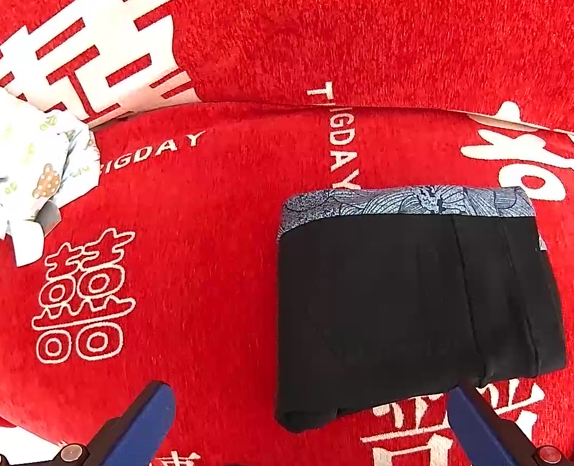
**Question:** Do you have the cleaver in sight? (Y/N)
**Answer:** N

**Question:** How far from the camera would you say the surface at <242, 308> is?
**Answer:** 34.1 centimetres

